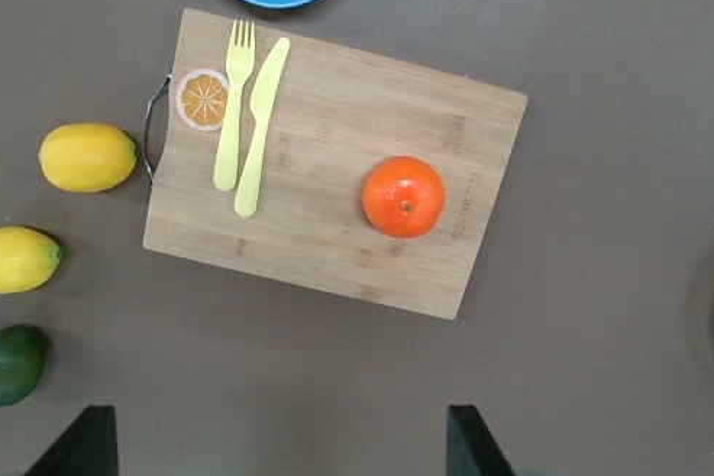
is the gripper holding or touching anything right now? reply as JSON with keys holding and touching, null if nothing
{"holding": null, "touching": null}
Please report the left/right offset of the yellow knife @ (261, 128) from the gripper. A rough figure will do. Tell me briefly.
Looks like 0.04m to the left.
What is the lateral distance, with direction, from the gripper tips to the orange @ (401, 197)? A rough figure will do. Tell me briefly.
0.08m to the right to line up with the orange @ (401, 197).
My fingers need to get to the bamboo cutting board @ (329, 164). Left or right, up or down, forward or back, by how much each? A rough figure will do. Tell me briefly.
Roughly 0.02m to the right, 0.07m up and 0.39m forward.
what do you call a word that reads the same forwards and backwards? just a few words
a palindrome
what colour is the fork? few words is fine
pale yellow-green
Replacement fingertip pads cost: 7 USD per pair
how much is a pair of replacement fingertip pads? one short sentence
A pair of replacement fingertip pads costs 7 USD.
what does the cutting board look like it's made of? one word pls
Wood
